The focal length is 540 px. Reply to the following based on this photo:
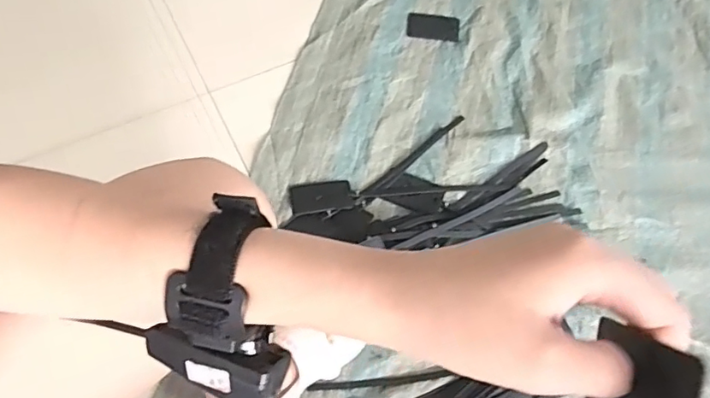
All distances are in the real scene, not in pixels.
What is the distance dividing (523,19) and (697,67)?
33.9 cm

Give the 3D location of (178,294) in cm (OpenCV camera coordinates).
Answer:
(-7.5, 4.0, 22.5)

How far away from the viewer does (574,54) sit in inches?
41.27

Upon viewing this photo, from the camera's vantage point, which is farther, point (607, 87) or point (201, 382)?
point (607, 87)

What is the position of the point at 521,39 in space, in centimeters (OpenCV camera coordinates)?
(32.4, -31.1, 106.2)

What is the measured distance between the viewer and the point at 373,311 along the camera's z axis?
0.209 m

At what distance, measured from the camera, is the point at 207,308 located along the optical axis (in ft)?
0.739

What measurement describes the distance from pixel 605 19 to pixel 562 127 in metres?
0.309

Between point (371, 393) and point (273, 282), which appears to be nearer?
point (273, 282)

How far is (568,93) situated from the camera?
3.288ft

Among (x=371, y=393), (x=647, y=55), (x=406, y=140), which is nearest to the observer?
(x=371, y=393)

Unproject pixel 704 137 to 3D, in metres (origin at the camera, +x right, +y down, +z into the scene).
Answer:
(0.624, -0.111, 0.986)

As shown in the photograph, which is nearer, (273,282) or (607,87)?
(273,282)

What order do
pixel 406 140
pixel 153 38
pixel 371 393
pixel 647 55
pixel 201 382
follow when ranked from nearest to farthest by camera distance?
pixel 201 382, pixel 371 393, pixel 406 140, pixel 647 55, pixel 153 38

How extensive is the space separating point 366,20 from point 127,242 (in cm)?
91.7

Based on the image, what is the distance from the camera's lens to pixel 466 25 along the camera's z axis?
1.071 meters

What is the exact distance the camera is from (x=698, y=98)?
3.356 feet

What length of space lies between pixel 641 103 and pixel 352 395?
0.741 meters

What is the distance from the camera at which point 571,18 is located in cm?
109.6

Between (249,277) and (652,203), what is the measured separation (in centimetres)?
86.8

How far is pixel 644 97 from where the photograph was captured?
101.5 centimetres

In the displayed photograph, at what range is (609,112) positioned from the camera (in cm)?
98.4

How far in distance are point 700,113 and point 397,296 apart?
3.374 ft
